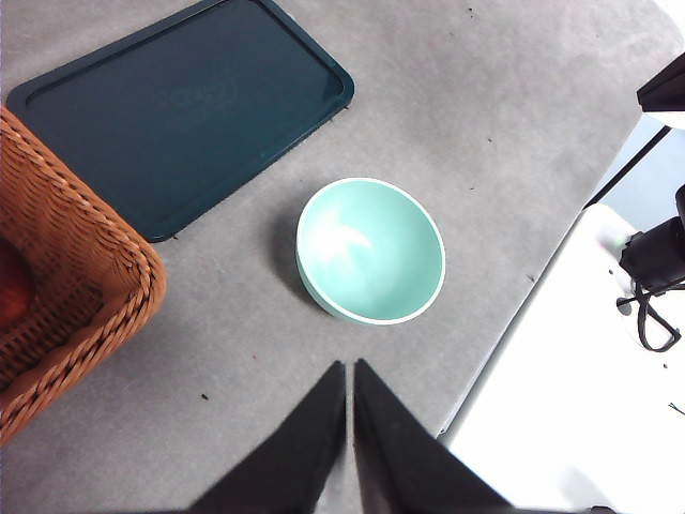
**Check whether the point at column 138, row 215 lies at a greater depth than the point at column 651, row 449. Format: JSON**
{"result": false}

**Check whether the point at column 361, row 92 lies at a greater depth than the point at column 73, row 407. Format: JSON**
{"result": true}

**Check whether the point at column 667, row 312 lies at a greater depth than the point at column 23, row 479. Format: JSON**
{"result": true}

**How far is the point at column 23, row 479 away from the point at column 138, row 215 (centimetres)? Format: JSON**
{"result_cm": 18.4}

